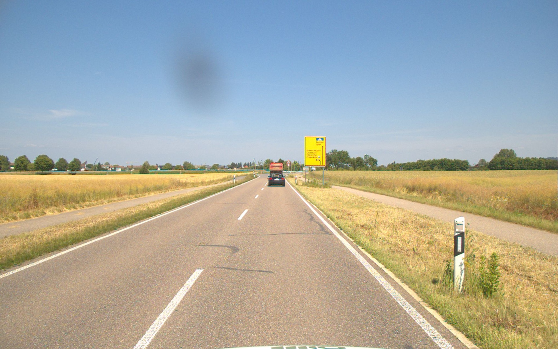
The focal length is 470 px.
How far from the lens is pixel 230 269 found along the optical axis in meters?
7.45

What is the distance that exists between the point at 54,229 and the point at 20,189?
8.47 metres

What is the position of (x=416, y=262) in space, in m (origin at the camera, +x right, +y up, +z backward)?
(2.21, -1.44, -7.82)

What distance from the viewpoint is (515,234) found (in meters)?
13.2

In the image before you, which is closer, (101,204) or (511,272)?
(511,272)

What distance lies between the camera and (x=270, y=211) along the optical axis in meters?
18.4

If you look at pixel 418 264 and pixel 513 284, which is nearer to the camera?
pixel 513 284

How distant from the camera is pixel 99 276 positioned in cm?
703

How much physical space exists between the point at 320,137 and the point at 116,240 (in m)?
39.8

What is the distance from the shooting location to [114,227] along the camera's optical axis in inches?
509

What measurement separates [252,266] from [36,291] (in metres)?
3.13

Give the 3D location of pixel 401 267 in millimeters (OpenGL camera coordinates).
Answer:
(1886, -1466, -7522)

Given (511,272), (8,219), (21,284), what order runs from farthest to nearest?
(8,219) → (511,272) → (21,284)

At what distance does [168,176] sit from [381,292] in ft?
172

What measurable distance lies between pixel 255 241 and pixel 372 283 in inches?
171

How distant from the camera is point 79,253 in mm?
9045

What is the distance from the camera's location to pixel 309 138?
49.3 metres

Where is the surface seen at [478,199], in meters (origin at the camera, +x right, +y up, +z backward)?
(10.24, -1.39, -24.63)

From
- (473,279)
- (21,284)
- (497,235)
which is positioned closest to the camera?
(473,279)

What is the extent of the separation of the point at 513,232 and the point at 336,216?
536cm

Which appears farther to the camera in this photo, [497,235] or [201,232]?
[497,235]

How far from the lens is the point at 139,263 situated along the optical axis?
26.0ft

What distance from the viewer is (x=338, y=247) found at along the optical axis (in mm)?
9649
